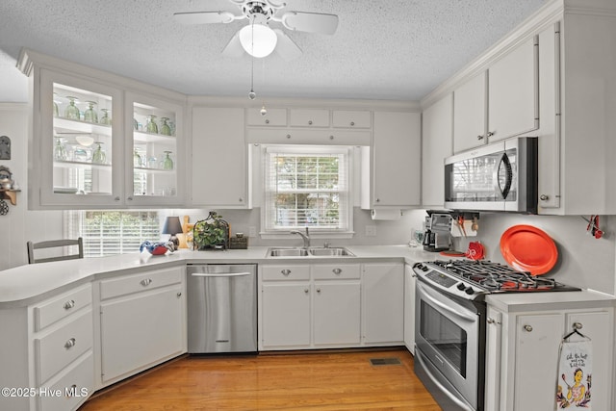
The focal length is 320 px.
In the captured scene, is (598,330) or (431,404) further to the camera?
(431,404)

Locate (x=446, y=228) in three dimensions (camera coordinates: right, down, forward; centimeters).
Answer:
(125, 21, 288)

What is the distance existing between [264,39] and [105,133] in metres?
1.80

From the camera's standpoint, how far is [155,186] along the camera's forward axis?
2875 millimetres

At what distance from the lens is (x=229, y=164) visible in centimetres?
309

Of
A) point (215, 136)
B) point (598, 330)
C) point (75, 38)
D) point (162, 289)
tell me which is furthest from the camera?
point (215, 136)

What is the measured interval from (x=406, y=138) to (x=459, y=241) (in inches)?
44.3

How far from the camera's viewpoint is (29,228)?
3.21 metres

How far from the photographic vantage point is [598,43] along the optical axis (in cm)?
164

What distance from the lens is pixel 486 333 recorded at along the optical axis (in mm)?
1709

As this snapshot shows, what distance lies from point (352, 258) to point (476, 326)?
1.21 metres

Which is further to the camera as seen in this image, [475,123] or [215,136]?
[215,136]

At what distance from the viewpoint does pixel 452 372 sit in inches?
75.3

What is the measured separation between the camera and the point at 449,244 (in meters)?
3.06

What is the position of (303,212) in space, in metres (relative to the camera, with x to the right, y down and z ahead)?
(-0.05, 0.07, 3.54)

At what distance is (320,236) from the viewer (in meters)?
3.48

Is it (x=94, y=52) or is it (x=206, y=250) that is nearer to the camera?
(x=94, y=52)

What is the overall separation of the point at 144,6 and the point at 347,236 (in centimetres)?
264

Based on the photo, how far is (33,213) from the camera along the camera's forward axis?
3234mm

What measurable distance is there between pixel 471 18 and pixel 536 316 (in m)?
1.64

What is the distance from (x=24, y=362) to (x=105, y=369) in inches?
26.3

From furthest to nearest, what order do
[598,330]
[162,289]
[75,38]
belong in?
1. [162,289]
2. [75,38]
3. [598,330]

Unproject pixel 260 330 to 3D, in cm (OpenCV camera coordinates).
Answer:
(-41, 109, 276)
